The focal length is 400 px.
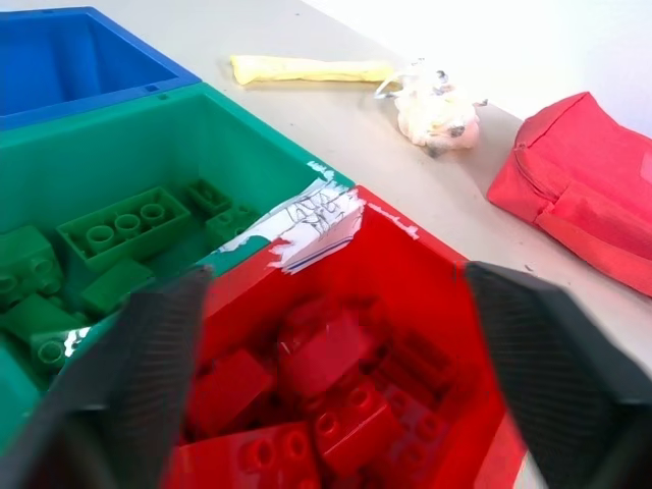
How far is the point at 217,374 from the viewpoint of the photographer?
0.523ft

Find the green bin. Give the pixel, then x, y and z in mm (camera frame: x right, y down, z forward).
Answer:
(184, 116), at (-78, -72, 231)

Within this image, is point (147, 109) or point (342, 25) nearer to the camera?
point (147, 109)

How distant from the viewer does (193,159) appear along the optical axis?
0.821 feet

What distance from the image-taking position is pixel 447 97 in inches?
14.96

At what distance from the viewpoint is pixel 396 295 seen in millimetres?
212

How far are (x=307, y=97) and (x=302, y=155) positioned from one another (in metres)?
0.247

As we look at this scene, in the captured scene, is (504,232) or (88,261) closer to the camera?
(88,261)

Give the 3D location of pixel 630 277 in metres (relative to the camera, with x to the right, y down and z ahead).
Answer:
(0.250, 0.029, 0.321)

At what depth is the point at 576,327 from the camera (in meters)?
0.066

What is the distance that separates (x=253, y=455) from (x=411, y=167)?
309 millimetres

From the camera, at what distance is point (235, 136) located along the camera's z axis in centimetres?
23.4

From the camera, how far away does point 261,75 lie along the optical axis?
421mm

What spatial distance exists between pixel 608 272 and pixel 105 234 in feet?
1.222

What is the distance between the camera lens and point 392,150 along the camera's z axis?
15.85 inches

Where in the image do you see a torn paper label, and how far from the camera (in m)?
(313, 224), 0.180 m

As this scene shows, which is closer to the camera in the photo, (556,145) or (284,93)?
(556,145)

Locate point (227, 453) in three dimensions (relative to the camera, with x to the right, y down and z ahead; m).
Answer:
(-0.032, 0.072, 0.136)

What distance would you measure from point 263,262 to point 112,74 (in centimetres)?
21.4
